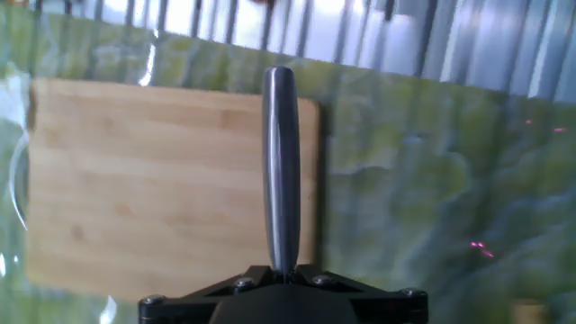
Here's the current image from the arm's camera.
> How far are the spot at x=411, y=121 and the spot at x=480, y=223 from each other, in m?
about 0.112 m
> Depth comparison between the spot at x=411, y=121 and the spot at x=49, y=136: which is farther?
the spot at x=49, y=136
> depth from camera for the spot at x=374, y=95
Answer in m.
about 0.394 m
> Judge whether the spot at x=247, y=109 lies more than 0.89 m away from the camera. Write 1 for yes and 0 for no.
0
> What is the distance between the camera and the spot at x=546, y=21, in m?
about 0.362 m
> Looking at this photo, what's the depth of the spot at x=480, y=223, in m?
about 0.376 m
